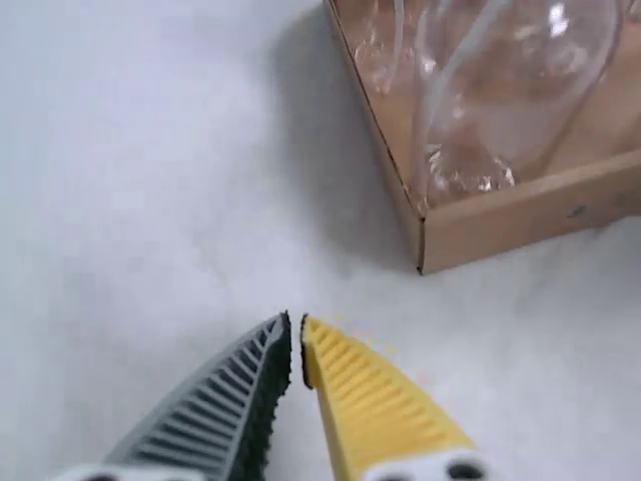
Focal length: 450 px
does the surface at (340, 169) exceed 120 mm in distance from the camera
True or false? True.
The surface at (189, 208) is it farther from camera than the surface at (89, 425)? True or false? True.
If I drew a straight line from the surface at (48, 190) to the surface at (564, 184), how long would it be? The distance is about 230 mm.
